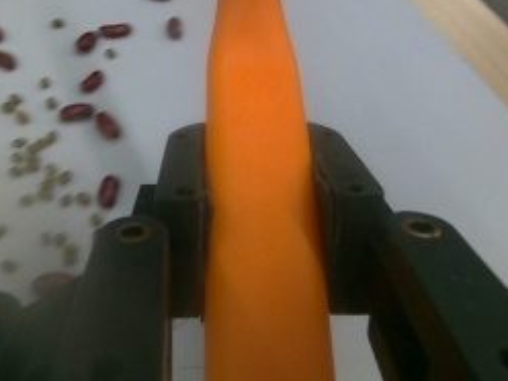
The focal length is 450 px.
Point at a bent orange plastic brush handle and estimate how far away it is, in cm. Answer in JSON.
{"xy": [265, 308], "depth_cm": 7.1}
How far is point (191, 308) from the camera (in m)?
0.078
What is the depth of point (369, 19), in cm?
28.5
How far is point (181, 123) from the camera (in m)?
0.212
